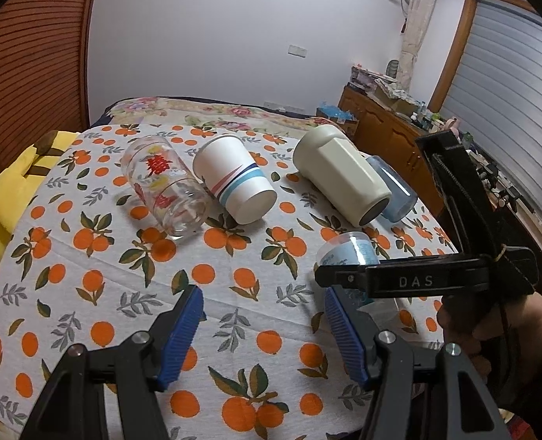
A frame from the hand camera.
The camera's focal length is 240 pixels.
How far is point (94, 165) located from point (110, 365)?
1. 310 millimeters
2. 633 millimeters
1
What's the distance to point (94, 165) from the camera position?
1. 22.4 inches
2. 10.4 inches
2
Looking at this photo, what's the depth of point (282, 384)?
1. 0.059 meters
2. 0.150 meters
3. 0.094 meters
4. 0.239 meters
2
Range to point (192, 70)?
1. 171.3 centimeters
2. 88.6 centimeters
1
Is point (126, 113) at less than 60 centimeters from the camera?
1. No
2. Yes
1
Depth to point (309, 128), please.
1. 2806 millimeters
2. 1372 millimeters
2
